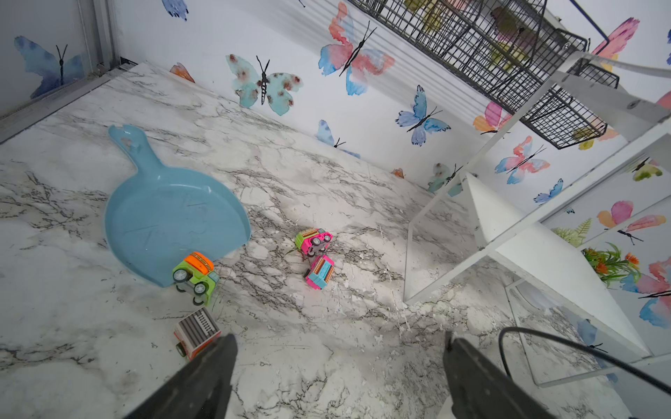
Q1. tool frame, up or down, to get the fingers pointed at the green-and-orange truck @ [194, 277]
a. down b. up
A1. a

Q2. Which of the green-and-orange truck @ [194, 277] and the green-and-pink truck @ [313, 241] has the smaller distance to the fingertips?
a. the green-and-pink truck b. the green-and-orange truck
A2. b

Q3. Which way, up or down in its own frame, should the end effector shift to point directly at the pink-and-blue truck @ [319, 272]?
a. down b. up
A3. a

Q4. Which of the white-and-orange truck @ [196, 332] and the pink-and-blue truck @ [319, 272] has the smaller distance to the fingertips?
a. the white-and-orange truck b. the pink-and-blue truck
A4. a

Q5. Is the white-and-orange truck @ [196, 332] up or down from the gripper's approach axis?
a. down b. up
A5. a

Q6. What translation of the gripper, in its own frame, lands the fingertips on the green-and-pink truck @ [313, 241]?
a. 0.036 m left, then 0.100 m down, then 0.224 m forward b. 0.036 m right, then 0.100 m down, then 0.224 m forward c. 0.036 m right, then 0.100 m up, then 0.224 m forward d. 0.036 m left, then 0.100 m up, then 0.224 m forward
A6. a

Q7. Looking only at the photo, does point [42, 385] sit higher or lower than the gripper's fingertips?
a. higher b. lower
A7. b

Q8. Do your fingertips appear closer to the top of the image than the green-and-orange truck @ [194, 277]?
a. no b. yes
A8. a

